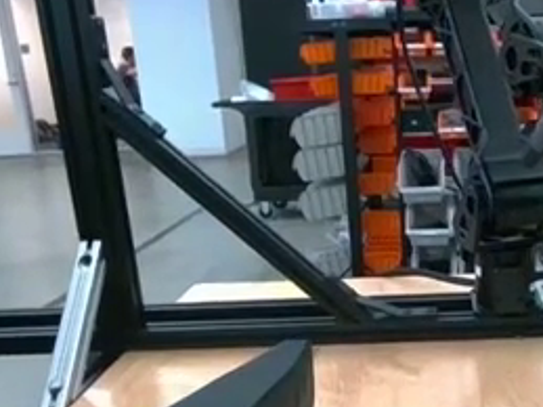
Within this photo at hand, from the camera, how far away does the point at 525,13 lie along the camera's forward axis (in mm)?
459

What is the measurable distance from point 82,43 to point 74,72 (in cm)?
2.5

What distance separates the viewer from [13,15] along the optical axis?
5.347m

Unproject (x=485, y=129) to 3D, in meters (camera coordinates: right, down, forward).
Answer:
(0.181, -0.064, 0.556)

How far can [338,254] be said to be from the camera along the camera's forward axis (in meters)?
2.885

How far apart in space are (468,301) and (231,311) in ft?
0.764

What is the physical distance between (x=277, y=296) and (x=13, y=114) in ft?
16.871

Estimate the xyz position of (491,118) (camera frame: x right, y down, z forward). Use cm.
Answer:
(18.7, -7.3, 55.8)

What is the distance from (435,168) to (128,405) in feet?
6.939

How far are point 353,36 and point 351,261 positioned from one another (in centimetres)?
88.0

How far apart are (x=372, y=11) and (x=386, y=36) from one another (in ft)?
0.344

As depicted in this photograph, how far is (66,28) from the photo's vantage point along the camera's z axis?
0.608 metres

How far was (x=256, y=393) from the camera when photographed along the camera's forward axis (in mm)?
84

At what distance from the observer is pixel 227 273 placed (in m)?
3.411

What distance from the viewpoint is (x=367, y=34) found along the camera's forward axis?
8.306 ft

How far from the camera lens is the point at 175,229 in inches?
170.43

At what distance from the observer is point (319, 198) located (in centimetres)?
290.6

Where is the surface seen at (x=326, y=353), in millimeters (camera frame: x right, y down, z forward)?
(50, 134, 605)
